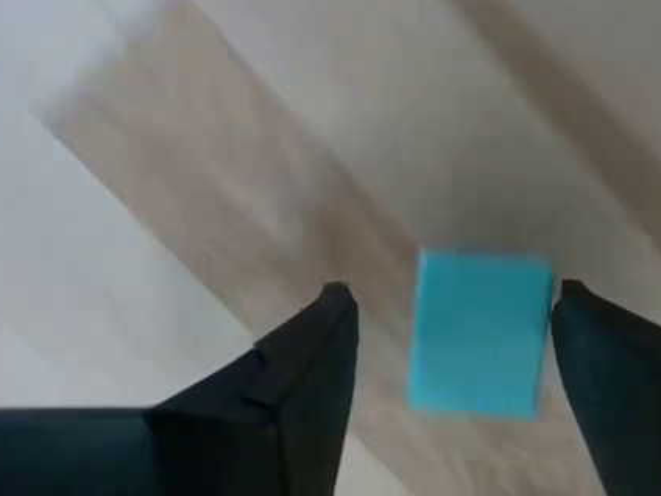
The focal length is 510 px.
Q: How far should the fingers shift up or down, in the wrist frame, to be in line with the teal block at pixel [480, 331], in metres?
A: 0.004 m down
